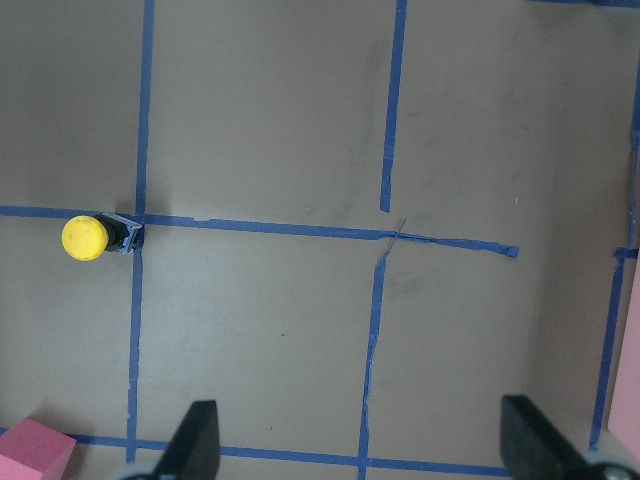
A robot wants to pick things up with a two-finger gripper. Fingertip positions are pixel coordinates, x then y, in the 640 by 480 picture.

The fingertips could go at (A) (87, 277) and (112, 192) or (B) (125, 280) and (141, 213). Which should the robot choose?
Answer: A

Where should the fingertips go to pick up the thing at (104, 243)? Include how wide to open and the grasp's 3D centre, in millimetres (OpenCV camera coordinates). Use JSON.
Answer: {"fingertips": [[97, 203], [110, 266]], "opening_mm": 59, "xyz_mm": [-198, -6, 422]}

